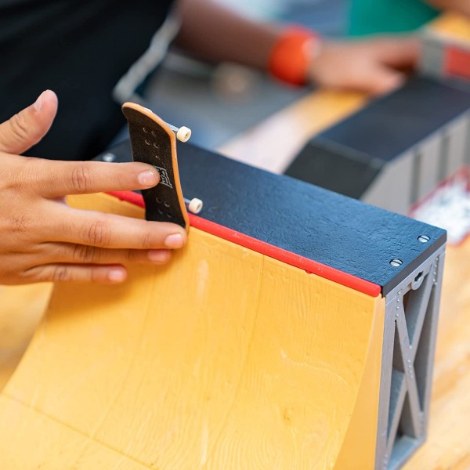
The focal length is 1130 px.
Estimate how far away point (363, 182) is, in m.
0.86
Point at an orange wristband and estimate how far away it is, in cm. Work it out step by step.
Pixel: (293, 55)
Opposite edges: (282, 81), (305, 27)
Span in pixels = sqrt((305 - 282)^2 + (81 - 27)^2) = 59 px
True span ≈ 6.0 cm
Distance from the camera = focal length * true span / span in pixels = 1130 * 6.0 / 59 = 114.9 cm
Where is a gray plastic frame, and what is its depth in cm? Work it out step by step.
Pixel: (408, 363)
Opposite edges: (392, 469), (441, 247)
Span in pixels = sqrt((441 - 392)^2 + (469 - 247)^2) = 227 px
True span ≈ 14.4 cm
Distance from the camera = focal length * true span / span in pixels = 1130 * 14.4 / 227 = 71.7 cm
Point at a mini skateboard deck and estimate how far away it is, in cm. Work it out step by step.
Pixel: (160, 157)
Opposite edges: (138, 104), (186, 229)
Span in pixels = sqrt((186 - 138)^2 + (229 - 104)^2) = 134 px
True span ≈ 8.1 cm
Distance from the camera = focal length * true span / span in pixels = 1130 * 8.1 / 134 = 68.3 cm
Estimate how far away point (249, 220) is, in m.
0.71
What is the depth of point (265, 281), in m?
0.69
